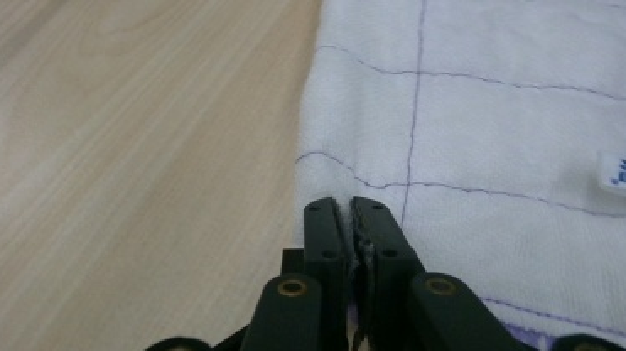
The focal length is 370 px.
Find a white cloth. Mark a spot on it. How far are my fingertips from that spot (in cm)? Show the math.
Where the fingertips would meet: pixel (345, 227), depth ≈ 11.4 cm
White cloth: pixel (471, 97), depth ≈ 13.4 cm
Ahead = object depth - fingertip depth = 13.4 - 11.4 = 2.0 cm
Right of the fingertips ≈ 4.8 cm
Down from the fingertips ≈ -4.6 cm
Distance = √(ahead² + right² + down²) = √(2.0² + 4.8² + (-4.6)²) = 6.9 cm
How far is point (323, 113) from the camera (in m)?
0.122
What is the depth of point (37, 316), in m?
0.115
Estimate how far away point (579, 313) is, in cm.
9.3
